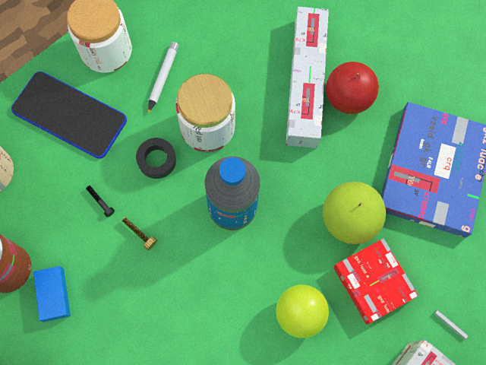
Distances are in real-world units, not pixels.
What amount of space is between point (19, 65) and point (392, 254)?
1320 mm

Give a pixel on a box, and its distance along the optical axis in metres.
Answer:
(307, 77), 0.903 metres

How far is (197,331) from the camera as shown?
83.7cm

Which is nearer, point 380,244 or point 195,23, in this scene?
point 380,244

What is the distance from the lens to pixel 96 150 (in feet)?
2.95

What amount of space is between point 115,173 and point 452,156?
47.3 centimetres

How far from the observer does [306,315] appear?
0.78 meters

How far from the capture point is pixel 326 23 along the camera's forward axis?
3.046 ft

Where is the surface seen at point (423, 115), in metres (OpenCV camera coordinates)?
(0.256, -0.095, 0.905)

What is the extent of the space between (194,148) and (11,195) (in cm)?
26.1

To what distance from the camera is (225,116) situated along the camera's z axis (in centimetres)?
82.1

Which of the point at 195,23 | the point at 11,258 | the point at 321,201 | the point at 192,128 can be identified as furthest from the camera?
the point at 195,23

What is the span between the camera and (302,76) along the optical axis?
90.3cm

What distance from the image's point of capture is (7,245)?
76.9 centimetres

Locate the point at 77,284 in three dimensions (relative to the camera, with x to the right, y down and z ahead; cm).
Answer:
(-22.0, 13.6, 85.3)

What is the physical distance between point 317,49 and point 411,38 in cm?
16.0

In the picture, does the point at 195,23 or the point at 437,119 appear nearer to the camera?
the point at 437,119

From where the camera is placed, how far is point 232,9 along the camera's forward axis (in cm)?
97.9

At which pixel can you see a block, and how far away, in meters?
[52, 293], 0.828 meters
